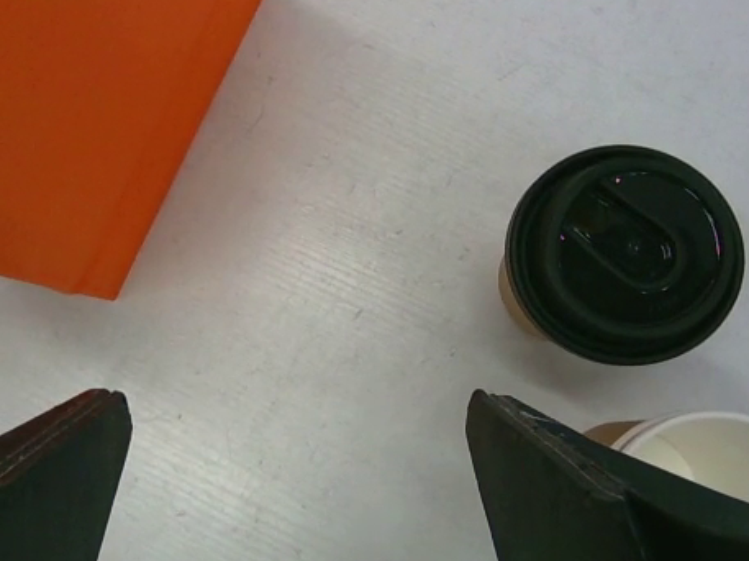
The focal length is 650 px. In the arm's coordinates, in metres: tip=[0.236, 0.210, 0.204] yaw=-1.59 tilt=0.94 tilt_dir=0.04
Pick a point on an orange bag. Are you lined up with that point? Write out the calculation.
Orange bag: pixel (0, 74)
Going straight down, the gripper lands at: (324, 360)
Error right in the image ≈ -0.096 m
Error up in the image ≈ 0.094 m
Image right, in the arm's axes = (cos(yaw), sin(yaw)) = (cos(-1.59), sin(-1.59)) = (-0.019, -1.000)
Image up, in the arm's axes = (-sin(yaw), cos(yaw)) = (1.000, -0.019)
Move = error right × image right + error up × image up = -0.096 × (-0.019, -1.000) + 0.094 × (1.000, -0.019) = (0.096, 0.094) m
New position = tip + move = (0.236, 0.210) + (0.096, 0.094) = (0.332, 0.304) m
Length of the move = √(0.096² + 0.094²) = 0.134 m
Lined up (within 0.02 m)? 0.134 ≥ 0.02, so no
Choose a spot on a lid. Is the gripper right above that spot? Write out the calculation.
Lid: pixel (623, 246)
Going straight down, the gripper lands at: (324, 360)
Error right in the image ≈ 0.118 m
Error up in the image ≈ 0.045 m
Image right, in the arm's axes = (cos(yaw), sin(yaw)) = (cos(-1.59), sin(-1.59)) = (-0.019, -1.000)
Image up, in the arm's axes = (-sin(yaw), cos(yaw)) = (1.000, -0.019)
Move = error right × image right + error up × image up = 0.118 × (-0.019, -1.000) + 0.045 × (1.000, -0.019) = (0.043, -0.119) m
New position = tip + move = (0.236, 0.210) + (0.043, -0.119) = (0.279, 0.091) m
Length of the move = √(0.043² + (-0.119)²) = 0.127 m
Lined up (within 0.02 m)? 0.127 ≥ 0.02, so no
